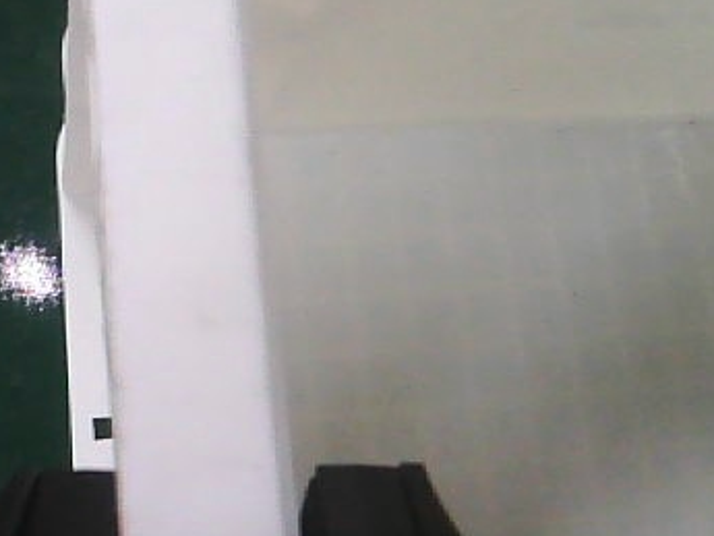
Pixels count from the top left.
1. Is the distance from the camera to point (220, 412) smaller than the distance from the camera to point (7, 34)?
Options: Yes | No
Yes
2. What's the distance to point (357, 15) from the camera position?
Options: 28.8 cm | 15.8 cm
28.8 cm
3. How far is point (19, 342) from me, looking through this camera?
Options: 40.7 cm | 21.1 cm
40.7 cm
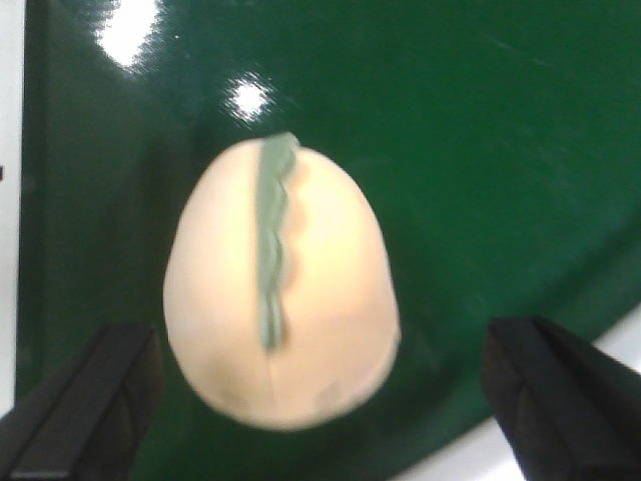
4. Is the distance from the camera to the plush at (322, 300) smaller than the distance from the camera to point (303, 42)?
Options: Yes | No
Yes
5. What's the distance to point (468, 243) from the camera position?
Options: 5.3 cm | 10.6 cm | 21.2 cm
21.2 cm
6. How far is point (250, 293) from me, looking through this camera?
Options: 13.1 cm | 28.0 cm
13.1 cm
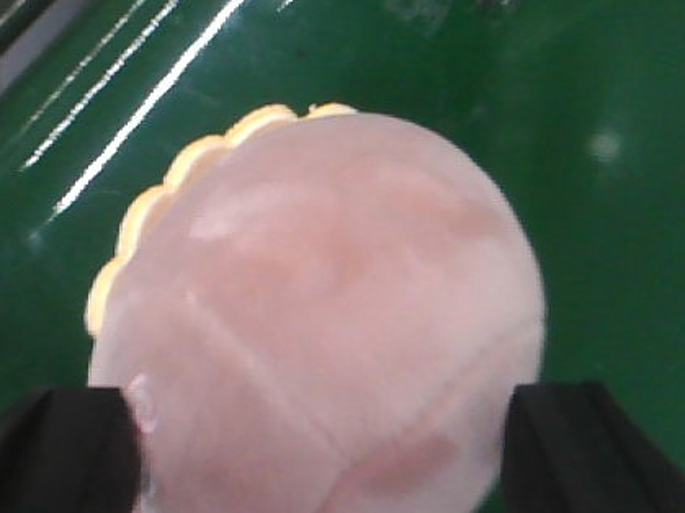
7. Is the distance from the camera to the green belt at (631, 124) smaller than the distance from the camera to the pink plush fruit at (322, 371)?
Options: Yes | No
No
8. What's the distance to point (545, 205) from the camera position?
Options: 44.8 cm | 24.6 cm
24.6 cm
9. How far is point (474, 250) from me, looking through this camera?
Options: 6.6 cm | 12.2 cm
12.2 cm
